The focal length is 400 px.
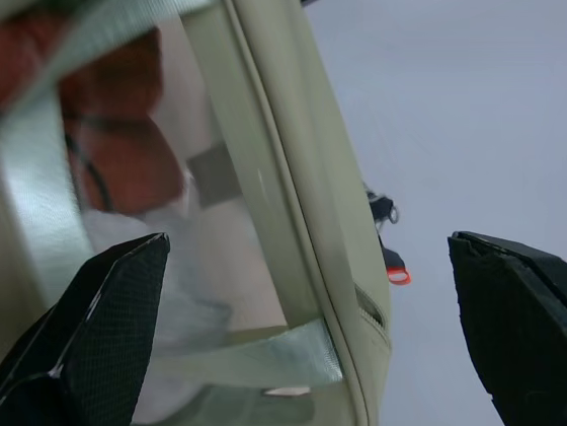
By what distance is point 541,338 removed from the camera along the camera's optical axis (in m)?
0.07

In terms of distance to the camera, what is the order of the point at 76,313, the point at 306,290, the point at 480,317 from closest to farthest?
the point at 76,313 → the point at 480,317 → the point at 306,290

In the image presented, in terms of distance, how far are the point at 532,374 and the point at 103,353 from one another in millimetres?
72

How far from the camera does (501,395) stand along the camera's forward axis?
78 mm

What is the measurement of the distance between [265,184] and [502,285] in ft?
0.21

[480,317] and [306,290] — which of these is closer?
[480,317]

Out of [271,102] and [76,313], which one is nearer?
[76,313]

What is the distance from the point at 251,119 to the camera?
114 mm

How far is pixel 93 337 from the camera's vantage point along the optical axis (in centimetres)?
6.3

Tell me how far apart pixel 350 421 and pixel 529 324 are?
0.09 m

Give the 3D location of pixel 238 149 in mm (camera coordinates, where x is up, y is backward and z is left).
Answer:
(18, -116, 13)

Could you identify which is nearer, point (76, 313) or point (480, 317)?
point (76, 313)

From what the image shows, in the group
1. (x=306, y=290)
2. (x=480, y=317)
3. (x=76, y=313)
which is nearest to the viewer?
(x=76, y=313)

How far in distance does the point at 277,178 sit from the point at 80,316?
0.07m

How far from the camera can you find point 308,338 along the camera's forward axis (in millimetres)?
128

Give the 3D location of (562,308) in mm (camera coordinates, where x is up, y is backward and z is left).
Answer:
(-15, -65, -45)

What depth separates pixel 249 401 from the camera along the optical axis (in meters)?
0.15

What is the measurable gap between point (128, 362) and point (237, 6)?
0.307 ft

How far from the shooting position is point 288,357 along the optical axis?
13.3 centimetres

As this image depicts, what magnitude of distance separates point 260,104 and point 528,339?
0.08 metres

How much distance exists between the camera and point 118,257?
0.251ft

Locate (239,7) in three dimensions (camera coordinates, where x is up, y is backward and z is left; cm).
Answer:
(5.7, -11.0, 1.2)

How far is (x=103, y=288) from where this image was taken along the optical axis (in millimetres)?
68
